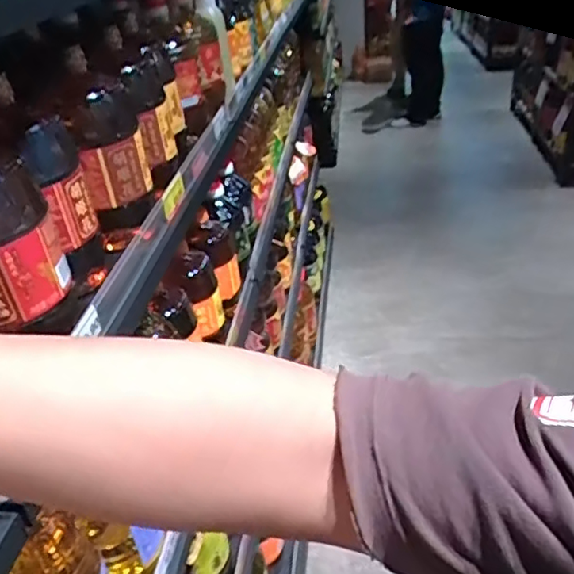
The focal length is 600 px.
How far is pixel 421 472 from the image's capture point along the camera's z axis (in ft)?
0.842

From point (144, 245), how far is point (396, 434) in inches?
22.74

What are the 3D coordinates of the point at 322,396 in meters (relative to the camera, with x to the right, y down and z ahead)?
(0.017, 0.052, 0.286)

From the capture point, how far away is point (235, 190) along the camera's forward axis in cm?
139.3

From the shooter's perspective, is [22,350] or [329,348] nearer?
[22,350]

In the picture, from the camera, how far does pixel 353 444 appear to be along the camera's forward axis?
27.5 centimetres

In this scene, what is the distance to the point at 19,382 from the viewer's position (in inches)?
9.82

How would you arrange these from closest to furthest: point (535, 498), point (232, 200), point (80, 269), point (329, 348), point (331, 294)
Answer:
point (535, 498) < point (80, 269) < point (232, 200) < point (329, 348) < point (331, 294)

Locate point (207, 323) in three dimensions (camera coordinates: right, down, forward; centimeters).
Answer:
(-14.7, 6.8, 111.0)

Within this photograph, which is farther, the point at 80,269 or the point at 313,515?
the point at 80,269

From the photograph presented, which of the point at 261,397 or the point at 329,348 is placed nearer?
the point at 261,397

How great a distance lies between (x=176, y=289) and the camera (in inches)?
39.85

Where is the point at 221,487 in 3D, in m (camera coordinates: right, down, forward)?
(-0.029, 0.090, 0.270)

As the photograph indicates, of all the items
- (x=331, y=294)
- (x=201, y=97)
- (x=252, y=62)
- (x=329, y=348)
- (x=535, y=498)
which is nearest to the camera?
(x=535, y=498)

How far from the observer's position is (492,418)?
26.1 centimetres

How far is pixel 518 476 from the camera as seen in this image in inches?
9.49

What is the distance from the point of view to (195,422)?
10.31 inches

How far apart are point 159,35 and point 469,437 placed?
3.252ft

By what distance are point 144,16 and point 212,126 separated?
0.216 m

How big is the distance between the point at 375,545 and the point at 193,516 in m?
0.084

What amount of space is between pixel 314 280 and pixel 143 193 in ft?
5.724

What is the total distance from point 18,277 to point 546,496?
45.4 cm

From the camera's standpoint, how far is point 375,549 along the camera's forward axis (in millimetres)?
275
